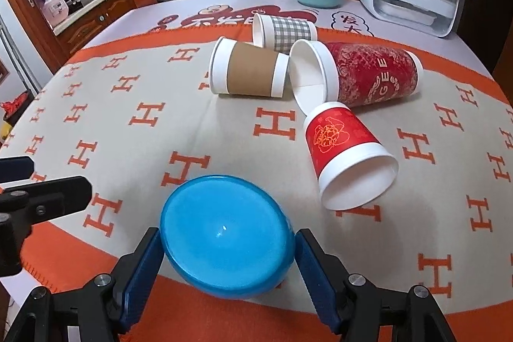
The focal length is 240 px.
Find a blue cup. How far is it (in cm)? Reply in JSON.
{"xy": [227, 236], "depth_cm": 10.8}
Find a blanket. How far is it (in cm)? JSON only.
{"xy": [149, 95], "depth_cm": 34.7}
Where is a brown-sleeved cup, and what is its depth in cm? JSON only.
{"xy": [249, 73], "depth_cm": 25.8}
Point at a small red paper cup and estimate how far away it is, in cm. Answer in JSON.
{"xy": [346, 160], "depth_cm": 15.8}
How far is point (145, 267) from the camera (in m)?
0.092
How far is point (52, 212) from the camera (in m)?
0.095
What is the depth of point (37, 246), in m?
0.237
